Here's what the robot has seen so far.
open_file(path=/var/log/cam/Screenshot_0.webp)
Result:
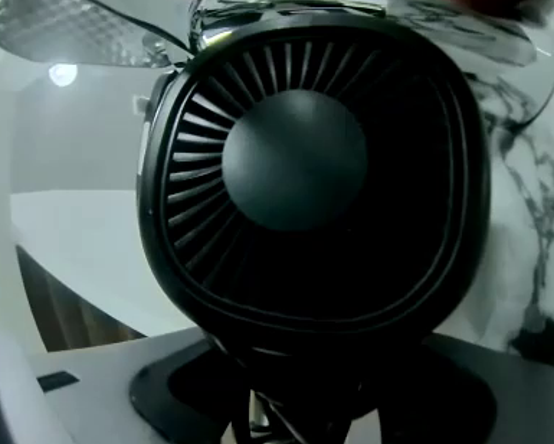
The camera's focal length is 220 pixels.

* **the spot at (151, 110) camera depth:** 462 mm
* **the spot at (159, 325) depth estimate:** 511 mm
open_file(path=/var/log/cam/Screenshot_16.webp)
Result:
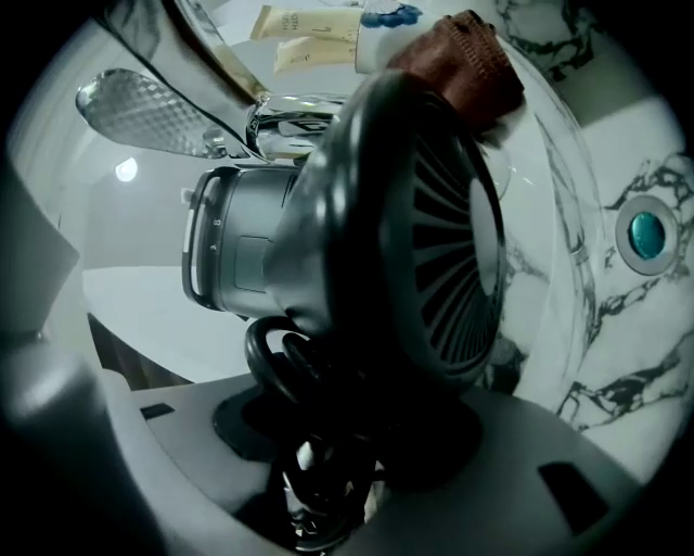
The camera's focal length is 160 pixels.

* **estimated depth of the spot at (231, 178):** 425 mm
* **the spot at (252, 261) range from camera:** 425 mm
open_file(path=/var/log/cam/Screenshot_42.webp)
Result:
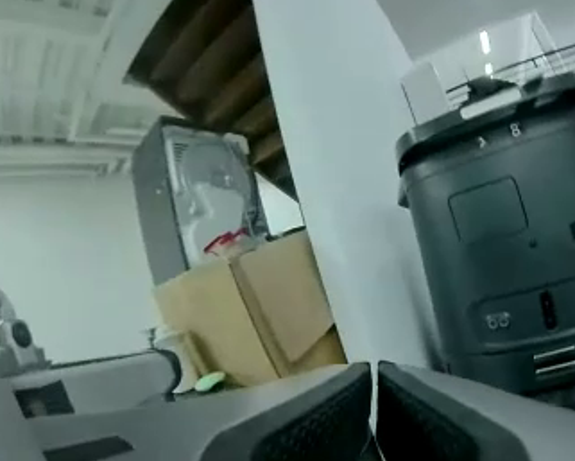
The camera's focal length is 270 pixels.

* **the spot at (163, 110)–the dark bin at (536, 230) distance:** 2371 mm
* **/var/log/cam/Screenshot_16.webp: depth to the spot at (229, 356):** 466 mm
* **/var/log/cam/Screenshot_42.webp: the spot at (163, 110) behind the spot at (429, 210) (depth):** 1454 mm
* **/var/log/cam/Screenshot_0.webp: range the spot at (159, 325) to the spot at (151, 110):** 524 mm
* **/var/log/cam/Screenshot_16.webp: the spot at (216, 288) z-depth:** 437 mm
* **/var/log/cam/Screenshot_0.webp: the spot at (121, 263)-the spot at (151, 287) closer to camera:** The spot at (151, 287)
